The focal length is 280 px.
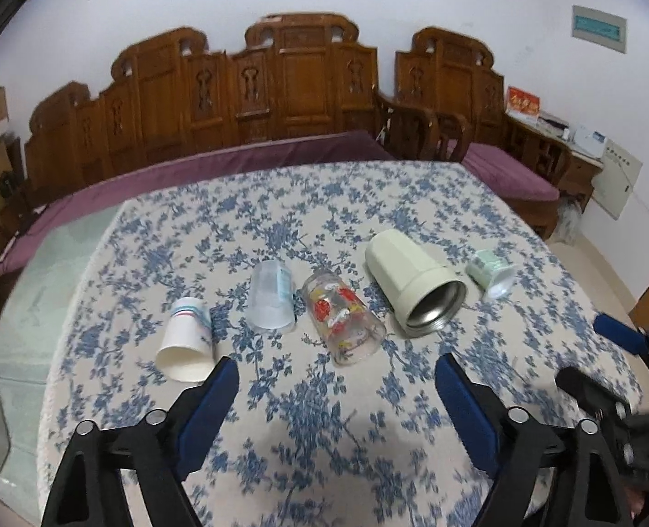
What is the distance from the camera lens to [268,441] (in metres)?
0.240

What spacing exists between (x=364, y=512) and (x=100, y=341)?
421 mm

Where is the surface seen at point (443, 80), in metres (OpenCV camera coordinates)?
(0.608, -0.984, 1.154)

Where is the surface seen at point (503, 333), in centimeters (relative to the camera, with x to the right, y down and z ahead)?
(25.3, 9.5, 32.8)

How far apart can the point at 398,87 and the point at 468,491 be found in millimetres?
1524

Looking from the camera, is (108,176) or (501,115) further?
(501,115)

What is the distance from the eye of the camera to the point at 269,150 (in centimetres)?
106.7

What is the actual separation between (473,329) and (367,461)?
0.742 feet

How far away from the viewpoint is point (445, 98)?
3.964 feet

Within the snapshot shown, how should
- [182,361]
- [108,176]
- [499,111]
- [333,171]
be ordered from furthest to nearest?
[499,111] > [108,176] > [333,171] > [182,361]

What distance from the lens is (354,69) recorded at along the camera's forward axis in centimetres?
110.2

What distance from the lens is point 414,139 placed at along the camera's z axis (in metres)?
0.873

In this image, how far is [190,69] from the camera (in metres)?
0.969

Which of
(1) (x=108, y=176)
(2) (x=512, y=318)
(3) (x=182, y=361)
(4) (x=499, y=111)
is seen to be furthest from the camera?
(4) (x=499, y=111)

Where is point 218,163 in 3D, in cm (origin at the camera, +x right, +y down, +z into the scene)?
(-42.3, -40.3, 102.1)

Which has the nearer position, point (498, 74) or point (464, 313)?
point (464, 313)

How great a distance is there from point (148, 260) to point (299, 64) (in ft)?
3.670

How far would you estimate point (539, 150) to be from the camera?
1.047 m

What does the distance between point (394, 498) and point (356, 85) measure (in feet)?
4.725

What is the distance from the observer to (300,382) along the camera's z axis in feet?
0.956

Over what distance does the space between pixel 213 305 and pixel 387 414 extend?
0.271 metres

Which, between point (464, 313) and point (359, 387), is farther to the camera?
point (464, 313)

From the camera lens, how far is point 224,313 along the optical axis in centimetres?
36.2
